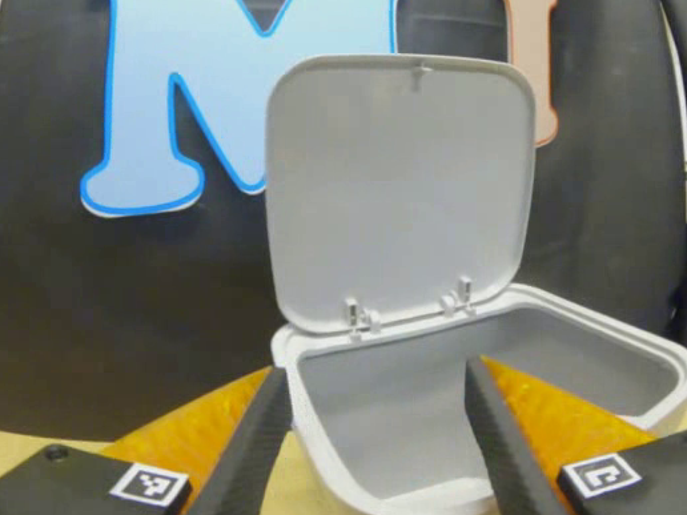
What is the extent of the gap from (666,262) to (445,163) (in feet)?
2.260

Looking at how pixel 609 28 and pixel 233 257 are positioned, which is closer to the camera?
pixel 233 257

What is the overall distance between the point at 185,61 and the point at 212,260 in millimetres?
244

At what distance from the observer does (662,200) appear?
0.653 meters

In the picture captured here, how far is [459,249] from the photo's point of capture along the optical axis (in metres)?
0.333

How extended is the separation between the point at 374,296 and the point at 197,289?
22.4 cm

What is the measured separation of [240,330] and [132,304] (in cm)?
12.8

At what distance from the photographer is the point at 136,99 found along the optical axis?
37.6 cm

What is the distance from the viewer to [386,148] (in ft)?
0.914

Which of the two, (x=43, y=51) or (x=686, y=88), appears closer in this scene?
(x=43, y=51)

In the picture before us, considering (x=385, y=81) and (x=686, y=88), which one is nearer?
(x=385, y=81)

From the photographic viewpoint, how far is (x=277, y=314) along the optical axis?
0.493 metres

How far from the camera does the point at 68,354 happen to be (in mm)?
421

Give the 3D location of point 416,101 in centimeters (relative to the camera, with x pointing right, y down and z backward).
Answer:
(4.9, -11.9, -26.8)

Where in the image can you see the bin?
[650, 363]

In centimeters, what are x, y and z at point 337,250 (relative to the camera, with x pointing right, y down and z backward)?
(-0.4, -0.5, -29.9)

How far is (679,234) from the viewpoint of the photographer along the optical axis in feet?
2.129

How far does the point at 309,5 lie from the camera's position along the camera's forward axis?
0.414 m
